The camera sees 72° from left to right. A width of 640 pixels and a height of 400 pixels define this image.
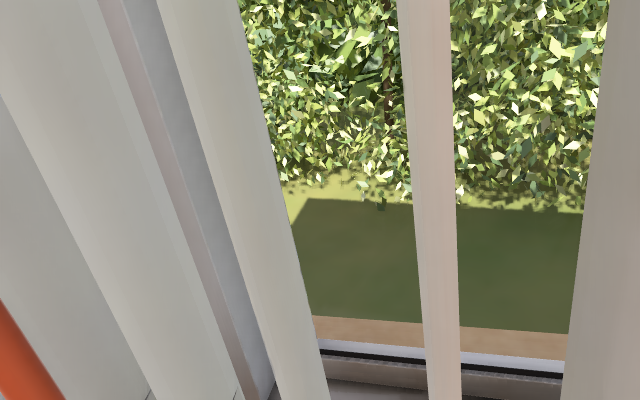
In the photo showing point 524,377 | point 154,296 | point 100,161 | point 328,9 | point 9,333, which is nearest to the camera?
point 9,333

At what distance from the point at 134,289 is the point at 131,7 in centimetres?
19.7

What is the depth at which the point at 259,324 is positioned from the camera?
0.193 metres

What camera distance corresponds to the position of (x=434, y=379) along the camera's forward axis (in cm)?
23.7

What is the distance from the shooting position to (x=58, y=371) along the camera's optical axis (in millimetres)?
280

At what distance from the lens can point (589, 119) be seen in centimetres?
214.8

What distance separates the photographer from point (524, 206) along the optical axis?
2.439 m

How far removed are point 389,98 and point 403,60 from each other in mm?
3163

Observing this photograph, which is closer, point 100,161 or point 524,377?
point 100,161

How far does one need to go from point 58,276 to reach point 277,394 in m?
0.304

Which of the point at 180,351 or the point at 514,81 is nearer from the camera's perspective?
the point at 180,351

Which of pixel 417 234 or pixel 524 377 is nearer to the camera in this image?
pixel 417 234

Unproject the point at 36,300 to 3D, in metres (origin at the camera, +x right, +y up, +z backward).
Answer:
(-0.174, -0.062, -0.270)

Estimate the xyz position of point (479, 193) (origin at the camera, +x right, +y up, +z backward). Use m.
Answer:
(0.956, 0.039, -2.644)

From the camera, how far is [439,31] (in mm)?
121

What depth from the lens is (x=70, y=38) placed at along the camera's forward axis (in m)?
0.211

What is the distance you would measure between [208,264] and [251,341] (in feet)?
0.379

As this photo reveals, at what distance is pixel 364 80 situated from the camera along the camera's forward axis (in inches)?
186.24

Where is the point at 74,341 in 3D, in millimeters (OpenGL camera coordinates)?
(-166, -96, -298)

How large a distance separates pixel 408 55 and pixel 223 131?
0.259ft

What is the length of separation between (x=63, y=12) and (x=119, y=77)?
43 millimetres

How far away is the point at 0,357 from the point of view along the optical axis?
179 mm

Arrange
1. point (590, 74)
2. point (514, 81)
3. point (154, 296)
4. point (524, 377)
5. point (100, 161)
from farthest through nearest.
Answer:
point (514, 81), point (590, 74), point (524, 377), point (154, 296), point (100, 161)
